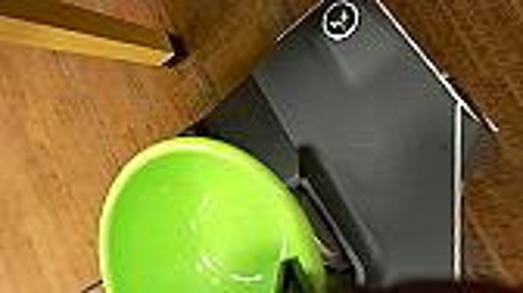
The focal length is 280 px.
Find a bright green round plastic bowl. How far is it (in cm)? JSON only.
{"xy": [203, 222], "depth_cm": 16.6}
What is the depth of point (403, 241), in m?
0.385
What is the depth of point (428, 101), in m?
0.365
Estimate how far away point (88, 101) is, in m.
1.238
